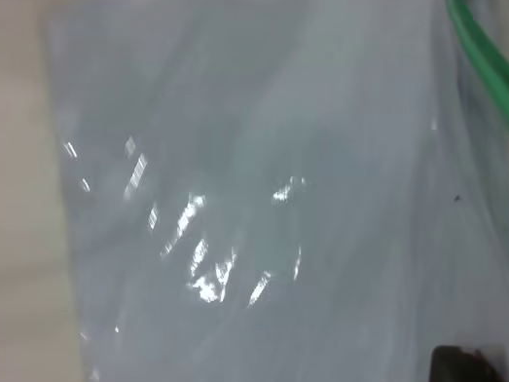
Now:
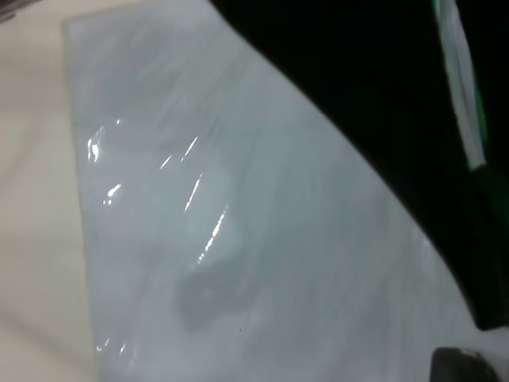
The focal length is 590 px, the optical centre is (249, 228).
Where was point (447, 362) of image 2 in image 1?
on the gripper
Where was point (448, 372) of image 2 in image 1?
on the gripper
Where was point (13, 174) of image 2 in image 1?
out of view
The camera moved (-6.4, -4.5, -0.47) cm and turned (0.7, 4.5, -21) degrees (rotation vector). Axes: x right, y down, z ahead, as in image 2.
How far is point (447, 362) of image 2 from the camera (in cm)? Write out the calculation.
Same point in image 1: it moves with the camera, so can't triangulate
Estimated depth: about 11.8 cm
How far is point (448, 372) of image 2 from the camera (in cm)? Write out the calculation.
Same point in image 1: it moves with the camera, so can't triangulate
Estimated depth: about 11.2 cm
